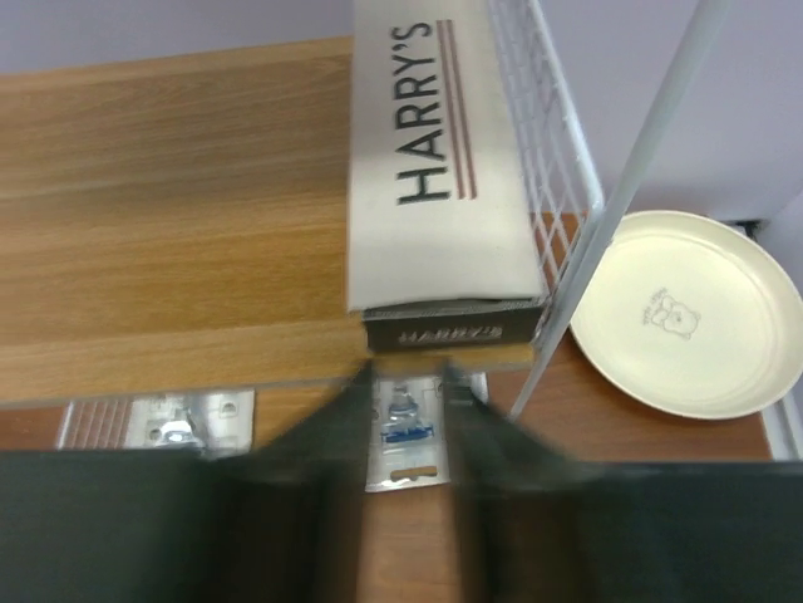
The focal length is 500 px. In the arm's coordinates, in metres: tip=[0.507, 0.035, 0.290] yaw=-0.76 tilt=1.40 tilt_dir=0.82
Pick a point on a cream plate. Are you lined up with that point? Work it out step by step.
Cream plate: at (690, 313)
Spot straight below the gripper: (431, 507)
Gap right in the picture ≈ 0.235 m
Gap up in the picture ≈ 0.157 m
Picture right, in the arm's axes = (cos(yaw), sin(yaw)) = (cos(-0.76), sin(-0.76)) = (0.725, -0.689)
Picture up, in the arm's axes = (-sin(yaw), cos(yaw)) = (0.689, 0.725)
Move = gap right * picture right + gap up * picture up = 0.235 * (0.725, -0.689) + 0.157 * (0.689, 0.725) = (0.279, -0.048) m
Goal = tip + move = (0.507, 0.035) + (0.279, -0.048) = (0.786, -0.013) m
Length of the move = sqrt(0.279^2 + (-0.048)^2) = 0.283 m
Lined up (within 0.02 m)? 0.283 >= 0.02, so no
